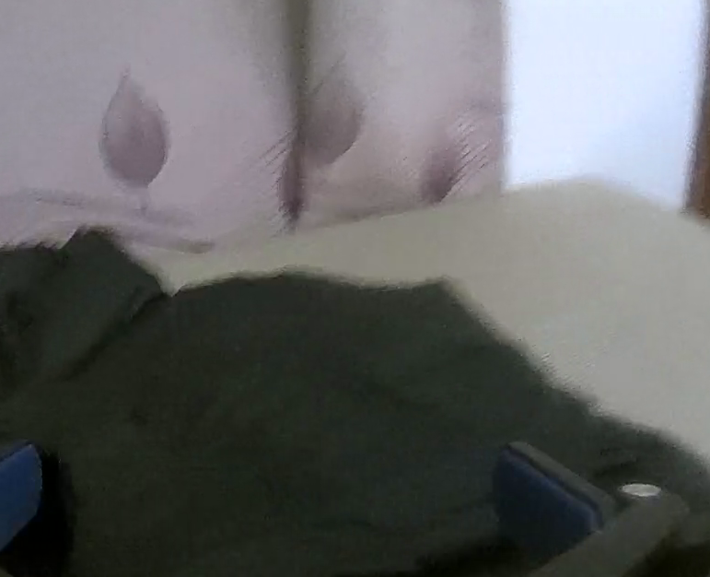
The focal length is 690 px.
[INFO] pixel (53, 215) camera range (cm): 49
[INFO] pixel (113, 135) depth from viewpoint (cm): 49
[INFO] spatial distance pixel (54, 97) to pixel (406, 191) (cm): 33
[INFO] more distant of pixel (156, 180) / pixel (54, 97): pixel (156, 180)
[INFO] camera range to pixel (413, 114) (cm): 61
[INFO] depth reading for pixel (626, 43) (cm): 80
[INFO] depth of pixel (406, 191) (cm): 65
